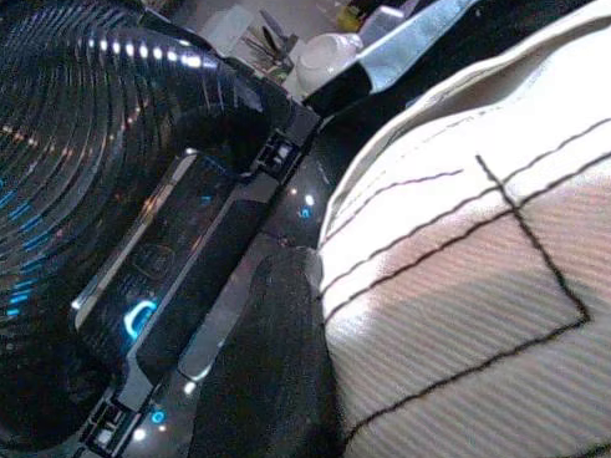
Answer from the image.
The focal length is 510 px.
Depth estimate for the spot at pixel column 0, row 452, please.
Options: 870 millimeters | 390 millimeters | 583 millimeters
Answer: 390 millimeters
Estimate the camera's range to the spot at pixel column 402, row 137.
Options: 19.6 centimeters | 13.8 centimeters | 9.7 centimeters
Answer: 9.7 centimeters
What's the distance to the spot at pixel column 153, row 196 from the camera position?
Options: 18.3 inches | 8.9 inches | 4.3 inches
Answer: 18.3 inches
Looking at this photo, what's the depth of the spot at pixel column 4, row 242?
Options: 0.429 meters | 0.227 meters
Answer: 0.429 meters
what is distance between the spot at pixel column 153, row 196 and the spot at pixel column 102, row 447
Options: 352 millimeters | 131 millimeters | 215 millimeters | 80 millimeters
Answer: 215 millimeters
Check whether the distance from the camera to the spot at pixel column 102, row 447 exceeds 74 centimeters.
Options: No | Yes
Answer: No
